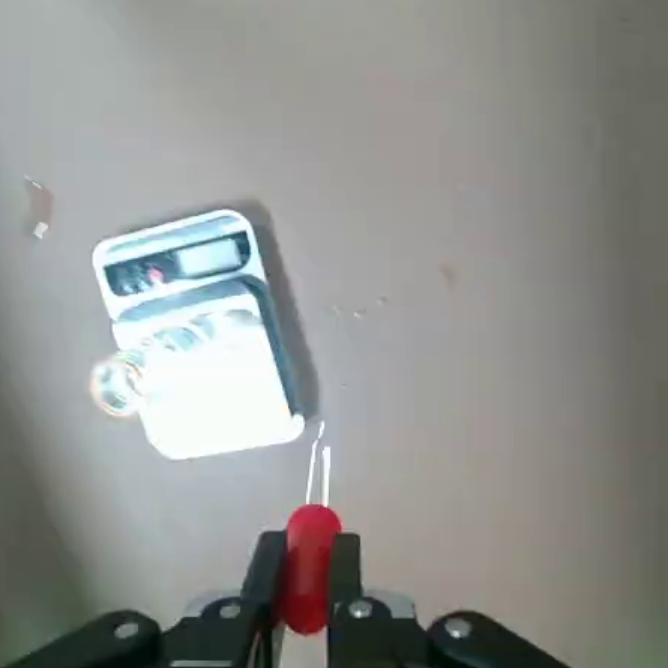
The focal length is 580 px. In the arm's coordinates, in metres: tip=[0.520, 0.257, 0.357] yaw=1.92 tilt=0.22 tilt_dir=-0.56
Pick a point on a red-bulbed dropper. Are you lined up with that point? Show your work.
Red-bulbed dropper: at (311, 568)
Where the gripper would land: (312, 560)
Error right in the image: about 0.003 m
Error up in the image: about 0.008 m
Image right, in the arm's axes = (cos(yaw), sin(yaw)) = (cos(1.92), sin(1.92)) = (-0.342, 0.940)
Image up, in the arm's axes = (-sin(yaw), cos(yaw)) = (-0.940, -0.342)
Move = error right * image right + error up * image up = 0.003 * (-0.342, 0.940) + 0.008 * (-0.940, -0.342) = (-0.009, 0.000) m
New position = tip + move = (0.520, 0.257) + (-0.009, 0.000) = (0.511, 0.257) m
Length of the move = sqrt((-0.009)^2 + 0.000^2) = 0.009 m
Lined up (within 0.02 m)? 0.009 < 0.02, so yes
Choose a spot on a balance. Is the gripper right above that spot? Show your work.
Balance: at (213, 400)
Where the gripper would land: (312, 560)
Error right in the image: about -0.166 m
Error up in the image: about -0.069 m, ignoring height (the point only appears above the landing spot because of the viewpoint)
Image right, in the arm's axes = (cos(yaw), sin(yaw)) = (cos(1.92), sin(1.92)) = (-0.342, 0.940)
Image up, in the arm's axes = (-sin(yaw), cos(yaw)) = (-0.940, -0.342)
Move = error right * image right + error up * image up = -0.166 * (-0.342, 0.940) + (-0.069) * (-0.940, -0.342) = (0.122, -0.132) m
New position = tip + move = (0.520, 0.257) + (0.122, -0.132) = (0.642, 0.125) m
Length of the move = sqrt(0.122^2 + (-0.132)^2) = 0.180 m
Lined up (within 0.02 m)? 0.180 >= 0.02, so no
